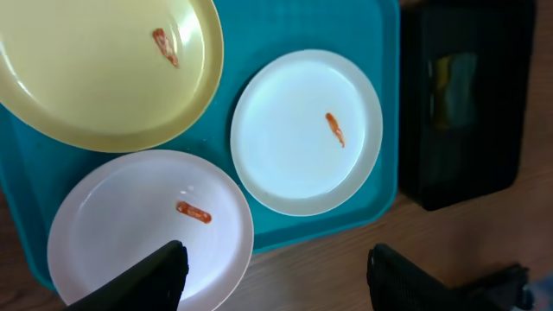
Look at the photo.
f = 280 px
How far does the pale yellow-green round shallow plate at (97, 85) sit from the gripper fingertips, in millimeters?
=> Estimated at 243 millimeters.
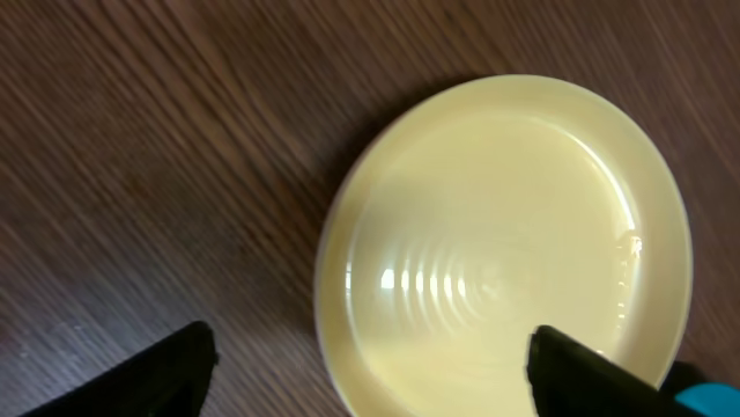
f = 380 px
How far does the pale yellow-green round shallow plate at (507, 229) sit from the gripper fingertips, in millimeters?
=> Estimated at 128 millimeters.
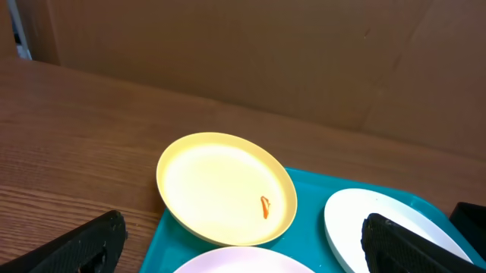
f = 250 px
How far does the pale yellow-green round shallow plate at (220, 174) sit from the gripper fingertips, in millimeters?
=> Estimated at 257 millimeters.
